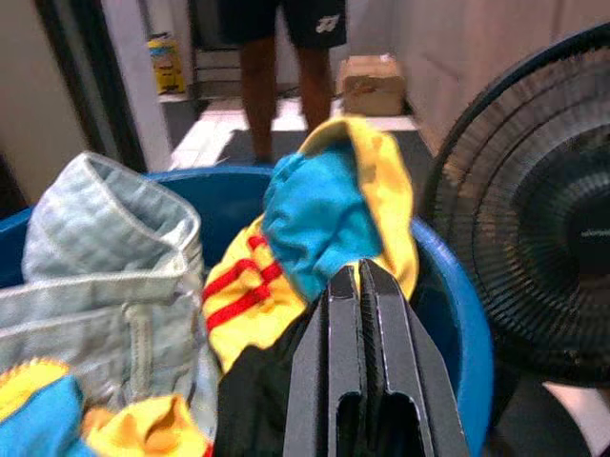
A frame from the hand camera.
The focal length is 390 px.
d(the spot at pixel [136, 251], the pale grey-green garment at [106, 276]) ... 0.024 m.
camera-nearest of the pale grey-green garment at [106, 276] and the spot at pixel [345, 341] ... The spot at pixel [345, 341].
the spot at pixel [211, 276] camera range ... 0.308 m.
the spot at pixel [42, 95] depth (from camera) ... 0.910 m.
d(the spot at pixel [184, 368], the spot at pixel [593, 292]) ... 0.366 m.
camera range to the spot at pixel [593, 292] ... 0.362 m.
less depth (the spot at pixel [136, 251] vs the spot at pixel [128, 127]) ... The spot at pixel [136, 251].
